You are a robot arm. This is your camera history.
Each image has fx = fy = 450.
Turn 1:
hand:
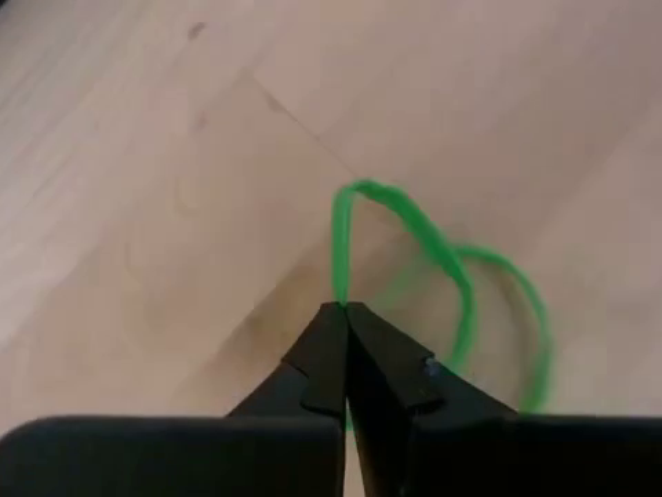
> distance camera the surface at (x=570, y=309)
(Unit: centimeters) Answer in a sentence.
The surface at (x=570, y=309) is at a depth of 13cm.
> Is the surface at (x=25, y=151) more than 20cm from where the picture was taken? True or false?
False
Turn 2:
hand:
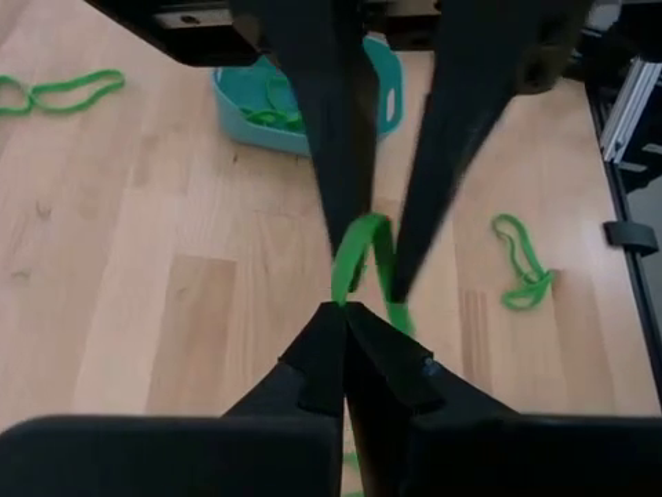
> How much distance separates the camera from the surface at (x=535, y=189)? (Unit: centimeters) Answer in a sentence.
The z-distance from the camera to the surface at (x=535, y=189) is 45cm.
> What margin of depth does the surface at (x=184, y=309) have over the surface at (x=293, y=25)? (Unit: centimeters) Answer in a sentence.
Along the depth axis, the surface at (x=184, y=309) lies beyond the surface at (x=293, y=25) by 21cm.
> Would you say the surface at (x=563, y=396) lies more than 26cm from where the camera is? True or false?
True
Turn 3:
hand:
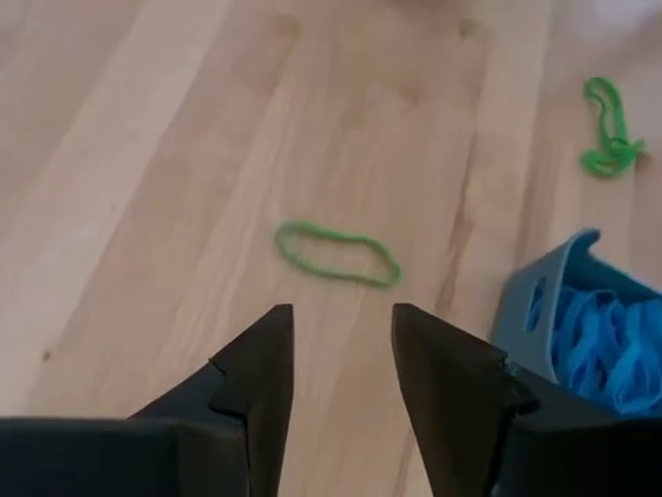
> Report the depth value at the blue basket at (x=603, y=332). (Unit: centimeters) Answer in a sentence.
Seen from the camera, the blue basket at (x=603, y=332) lies at a depth of 27cm.
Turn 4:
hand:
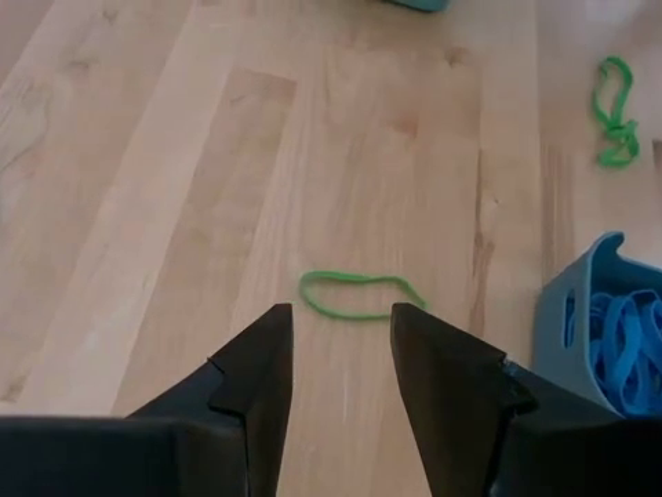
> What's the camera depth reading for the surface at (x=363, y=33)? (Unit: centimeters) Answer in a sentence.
From the lens, the surface at (x=363, y=33) is about 36cm away.
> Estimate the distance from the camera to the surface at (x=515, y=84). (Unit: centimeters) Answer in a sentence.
Relative to the camera, the surface at (x=515, y=84) sits at a depth of 36cm.
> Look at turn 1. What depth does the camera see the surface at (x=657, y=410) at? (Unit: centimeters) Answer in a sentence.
From where the picture was taken, the surface at (x=657, y=410) is about 14cm away.
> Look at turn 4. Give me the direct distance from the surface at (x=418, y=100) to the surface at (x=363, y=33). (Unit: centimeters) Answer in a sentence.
The direct distance between the surface at (x=418, y=100) and the surface at (x=363, y=33) works out to 7cm.
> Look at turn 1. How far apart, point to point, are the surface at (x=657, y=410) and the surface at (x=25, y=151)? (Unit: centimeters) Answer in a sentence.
The surface at (x=657, y=410) and the surface at (x=25, y=151) are 20cm apart.
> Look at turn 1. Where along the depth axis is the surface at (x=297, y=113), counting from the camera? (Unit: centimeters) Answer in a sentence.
The surface at (x=297, y=113) lies at roughly 13cm from the camera.
